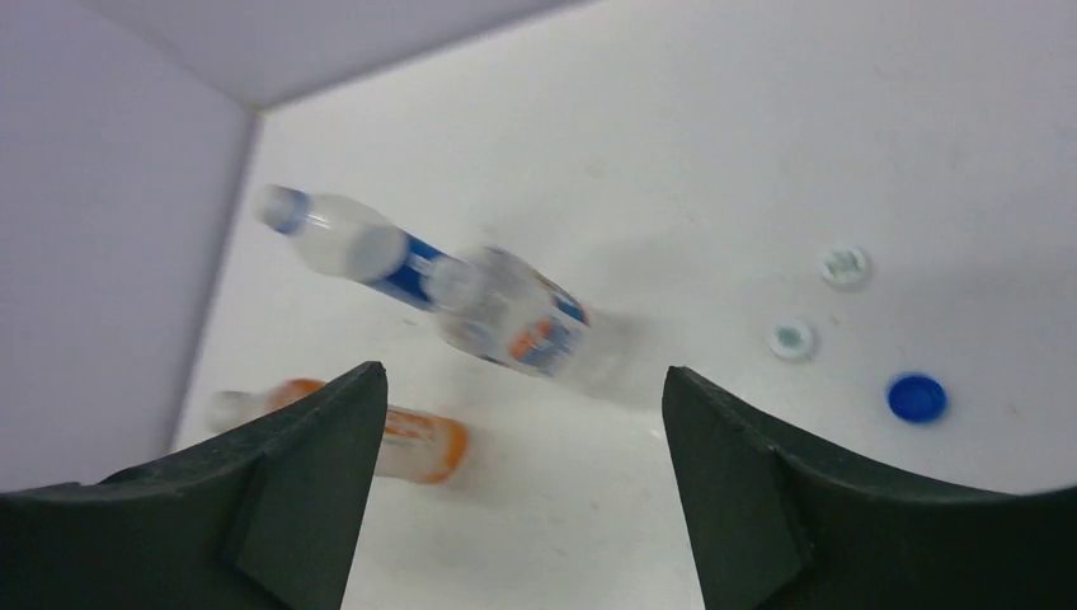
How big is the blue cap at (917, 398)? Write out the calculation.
True size ≈ 2.9 cm
Opposite edges: (917, 374), (917, 422)
Apparent size = 422 - 374 = 48 px
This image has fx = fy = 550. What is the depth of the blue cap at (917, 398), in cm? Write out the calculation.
Distance from the camera = focal length * true size / apparent size = 550 * 2.9 / 48 = 33.2 cm
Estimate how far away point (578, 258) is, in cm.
49.7
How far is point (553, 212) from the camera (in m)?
0.526
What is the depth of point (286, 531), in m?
0.089
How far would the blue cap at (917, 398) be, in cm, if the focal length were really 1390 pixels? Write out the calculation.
Distance from the camera = focal length * true size / apparent size = 1390 * 2.9 / 48 = 84.0 cm
